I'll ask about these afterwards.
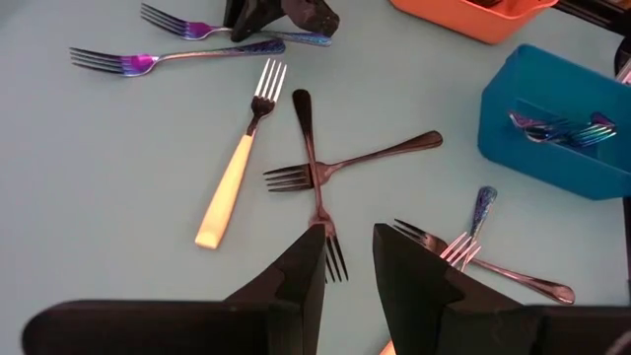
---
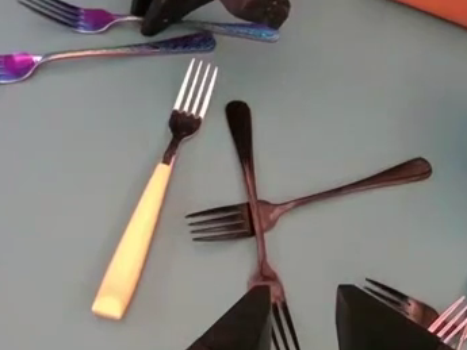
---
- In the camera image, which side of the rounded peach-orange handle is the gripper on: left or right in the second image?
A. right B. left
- A. right
